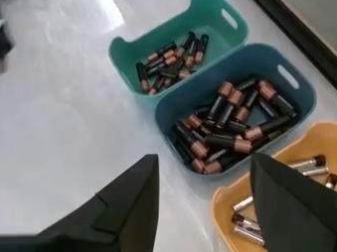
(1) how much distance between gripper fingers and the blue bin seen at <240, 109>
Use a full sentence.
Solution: Measured from the fingertips, the blue bin seen at <240, 109> is 27.0 centimeters away.
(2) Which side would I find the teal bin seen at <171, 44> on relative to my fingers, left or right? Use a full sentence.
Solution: Horizontally, the teal bin seen at <171, 44> is offset from the gripper to the left.
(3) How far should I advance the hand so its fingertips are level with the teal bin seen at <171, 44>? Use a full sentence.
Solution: Depth-wise, along the approach, the teal bin seen at <171, 44> lies in front of the fingers by 34.1 centimeters.
